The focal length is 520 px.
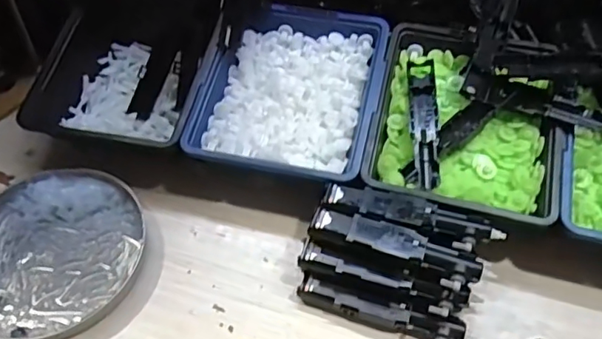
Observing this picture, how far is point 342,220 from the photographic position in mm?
372

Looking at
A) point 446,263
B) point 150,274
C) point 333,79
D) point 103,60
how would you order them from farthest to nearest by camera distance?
point 103,60 → point 333,79 → point 150,274 → point 446,263

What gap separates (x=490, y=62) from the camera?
42.4cm

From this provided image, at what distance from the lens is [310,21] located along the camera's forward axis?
0.478m

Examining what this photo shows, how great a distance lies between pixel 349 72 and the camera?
461 mm

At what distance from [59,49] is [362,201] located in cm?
31.2

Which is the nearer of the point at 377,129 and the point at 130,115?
the point at 377,129

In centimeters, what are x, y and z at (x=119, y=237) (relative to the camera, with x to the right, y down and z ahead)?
(-14.9, 5.5, 42.9)

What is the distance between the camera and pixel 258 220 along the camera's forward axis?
0.448m

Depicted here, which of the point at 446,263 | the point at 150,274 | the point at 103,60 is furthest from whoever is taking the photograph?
the point at 103,60

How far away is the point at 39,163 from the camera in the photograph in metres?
0.483

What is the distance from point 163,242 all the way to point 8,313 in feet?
0.405

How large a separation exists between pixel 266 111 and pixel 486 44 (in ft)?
0.626

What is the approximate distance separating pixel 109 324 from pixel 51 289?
0.059 metres

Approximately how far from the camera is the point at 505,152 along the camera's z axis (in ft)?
1.373

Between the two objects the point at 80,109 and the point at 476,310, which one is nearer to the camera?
the point at 476,310

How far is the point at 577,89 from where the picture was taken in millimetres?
435

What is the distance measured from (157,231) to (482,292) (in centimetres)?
26.1

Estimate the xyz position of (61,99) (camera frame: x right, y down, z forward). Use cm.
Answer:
(-21.4, -6.2, 46.8)

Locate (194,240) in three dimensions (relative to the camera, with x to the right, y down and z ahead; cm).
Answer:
(-8.7, 5.8, 42.8)

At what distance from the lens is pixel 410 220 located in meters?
0.372

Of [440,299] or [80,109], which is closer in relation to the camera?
[440,299]

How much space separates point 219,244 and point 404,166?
162 mm
